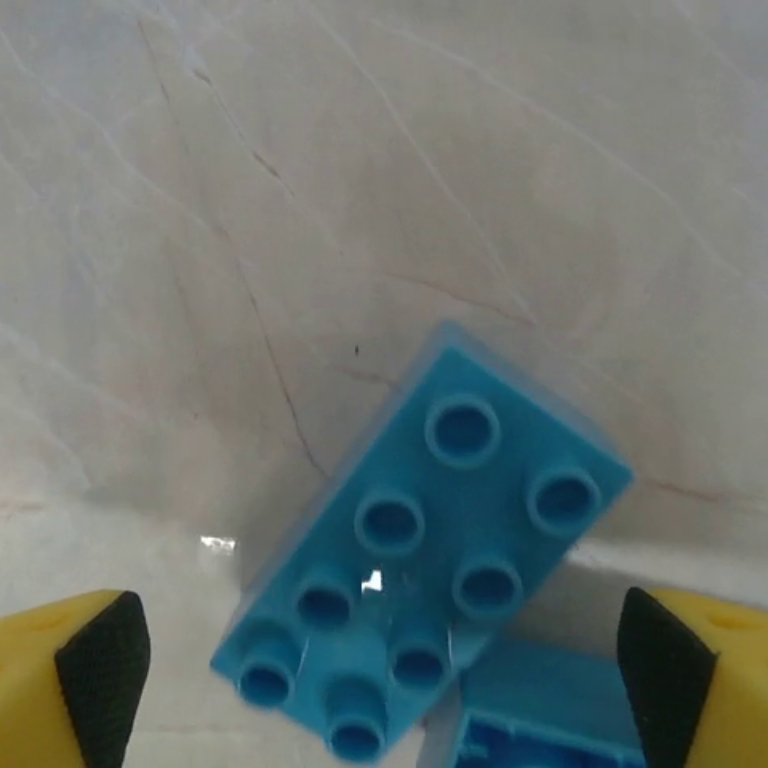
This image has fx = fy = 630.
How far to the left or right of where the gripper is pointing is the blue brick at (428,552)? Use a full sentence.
Laterally, the blue brick at (428,552) lies away from the gripper tips by 6 millimetres right.

